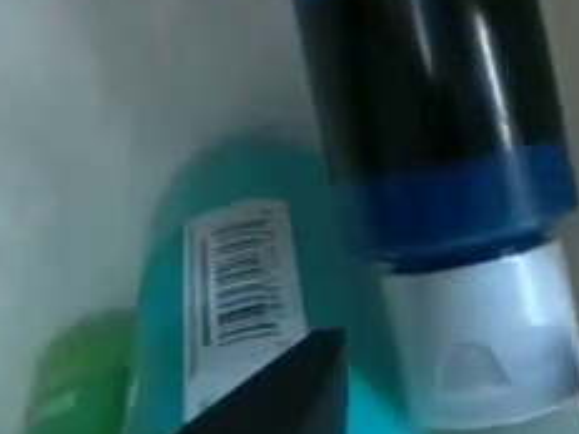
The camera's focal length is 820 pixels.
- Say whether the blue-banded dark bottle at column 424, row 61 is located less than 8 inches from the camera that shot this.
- yes
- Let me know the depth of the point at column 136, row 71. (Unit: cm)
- 15.5 centimetres
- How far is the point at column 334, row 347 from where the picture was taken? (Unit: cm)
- 9.8 centimetres
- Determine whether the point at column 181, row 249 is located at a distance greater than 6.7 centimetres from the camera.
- yes
